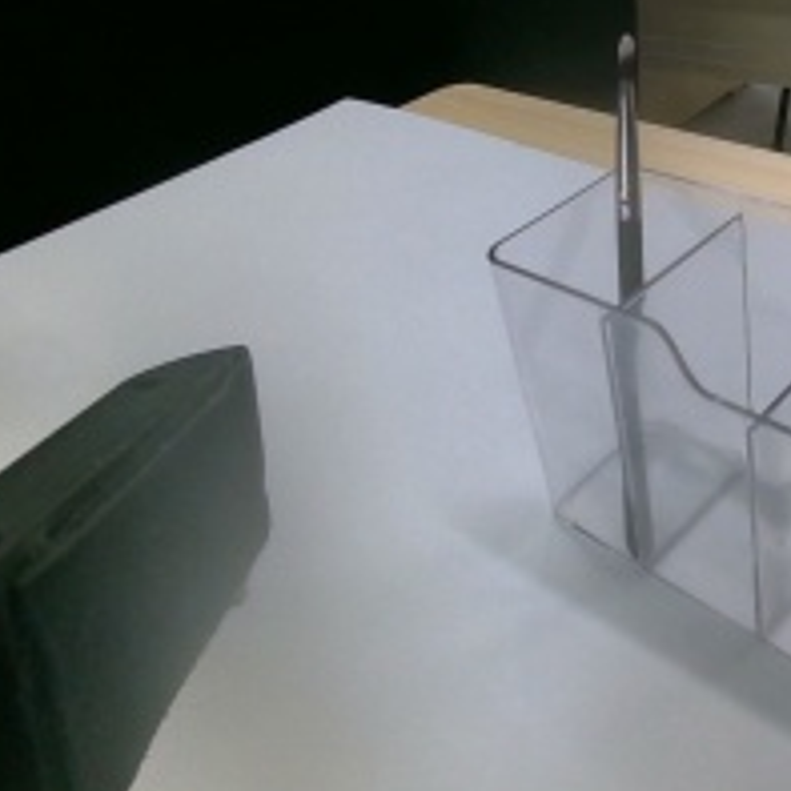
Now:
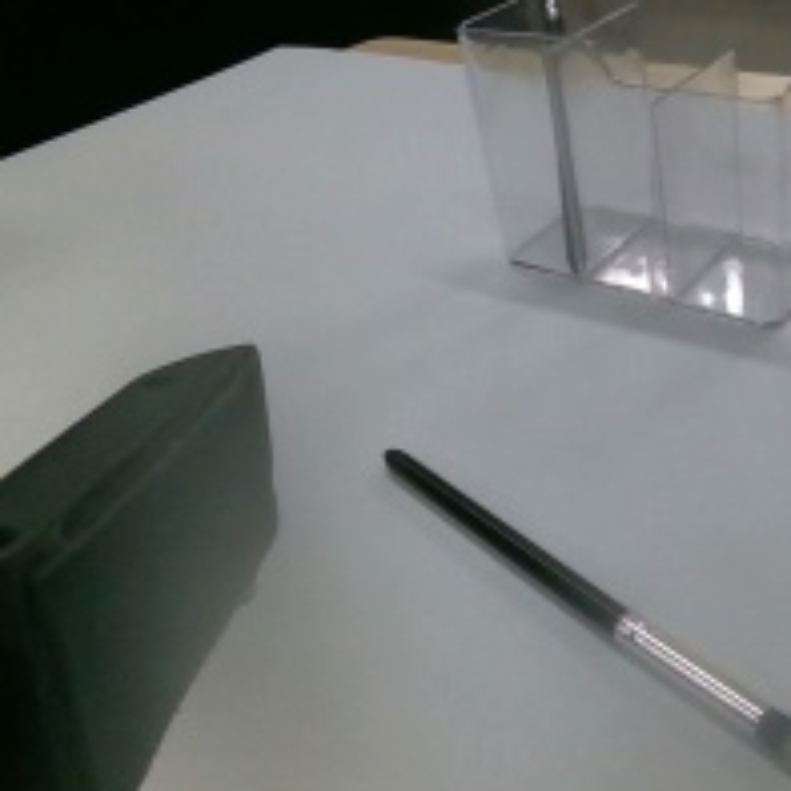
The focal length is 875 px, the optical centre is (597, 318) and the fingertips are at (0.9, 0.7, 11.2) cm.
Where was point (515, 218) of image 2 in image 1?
[558, 455]
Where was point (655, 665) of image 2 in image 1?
out of view
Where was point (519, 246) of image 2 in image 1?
[567, 490]
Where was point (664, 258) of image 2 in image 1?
[753, 554]
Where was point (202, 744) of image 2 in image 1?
out of view
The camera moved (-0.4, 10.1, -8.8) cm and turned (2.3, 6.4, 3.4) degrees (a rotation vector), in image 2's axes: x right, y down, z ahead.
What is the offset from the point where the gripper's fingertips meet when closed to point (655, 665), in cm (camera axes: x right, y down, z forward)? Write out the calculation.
Match in image 1: out of view, so can't triangulate
Depth by eye ≈ 20.4 cm
Right of the camera = (x - centre x) × depth / focal length = (655 - 597) × 20.4 / 875 = 1.4 cm
Down from the camera = (y - centre y) × depth / focal length = (665 - 318) × 20.4 / 875 = 8.1 cm
From the fingertips = (right, down, depth) - fingertips = (1.4, 8.1, 20.4) - (0.9, 0.7, 11.2) = (0.5, 7.4, 9.2) cm
Between the fingers? no
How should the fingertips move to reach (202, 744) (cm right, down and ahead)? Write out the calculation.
Match in image 1: out of view, so can't triangulate
Depth by eye ≈ 20.2 cm
Right of the camera = (x - centre x) × depth / focal length = (202 - 597) × 20.2 / 875 = -9.1 cm
Down from the camera = (y - centre y) × depth / focal length = (744 - 318) × 20.2 / 875 = 9.8 cm
From the fingertips = (right, down, depth) - fingertips = (-9.1, 9.8, 20.2) - (0.9, 0.7, 11.2) = (-10.0, 9.1, 9.0) cm
Between the fingers? no
